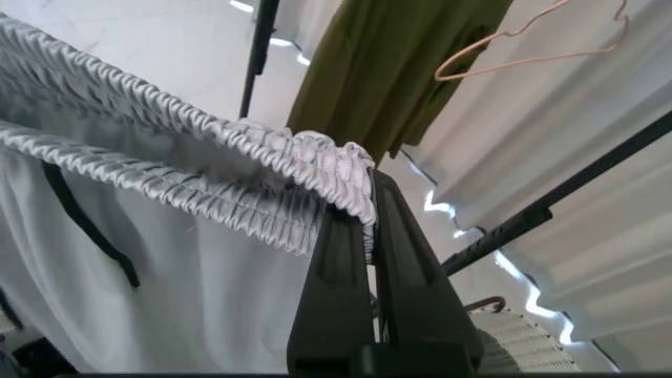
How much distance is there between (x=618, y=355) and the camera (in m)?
1.323

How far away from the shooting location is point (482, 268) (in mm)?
1418

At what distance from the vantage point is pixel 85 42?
1.352 meters

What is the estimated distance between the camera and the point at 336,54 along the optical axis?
0.543 meters

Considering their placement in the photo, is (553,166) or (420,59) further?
(553,166)

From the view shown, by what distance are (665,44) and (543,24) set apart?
29.5 centimetres

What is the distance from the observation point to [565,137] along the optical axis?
109.5 cm

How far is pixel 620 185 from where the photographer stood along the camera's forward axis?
42.05 inches

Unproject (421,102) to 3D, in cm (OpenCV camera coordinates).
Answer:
(19.0, -18.7, 72.4)

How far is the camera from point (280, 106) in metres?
1.551

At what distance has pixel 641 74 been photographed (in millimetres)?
907

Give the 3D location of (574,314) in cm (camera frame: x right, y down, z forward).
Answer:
(98.2, 50.6, 135.1)

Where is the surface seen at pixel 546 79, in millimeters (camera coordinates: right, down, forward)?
(667, -345, 1043)

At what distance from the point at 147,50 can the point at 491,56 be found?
139.1 cm

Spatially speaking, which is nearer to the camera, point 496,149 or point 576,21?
point 576,21

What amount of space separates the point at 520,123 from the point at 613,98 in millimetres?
254

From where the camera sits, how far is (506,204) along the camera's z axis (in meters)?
1.325

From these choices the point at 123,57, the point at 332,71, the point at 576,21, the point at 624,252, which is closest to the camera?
the point at 332,71

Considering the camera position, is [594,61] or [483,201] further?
[483,201]

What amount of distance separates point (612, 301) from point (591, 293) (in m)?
0.066

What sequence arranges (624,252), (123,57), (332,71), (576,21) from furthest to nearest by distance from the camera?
(123,57), (624,252), (576,21), (332,71)

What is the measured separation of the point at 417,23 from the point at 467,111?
0.875 m

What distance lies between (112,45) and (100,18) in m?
0.182
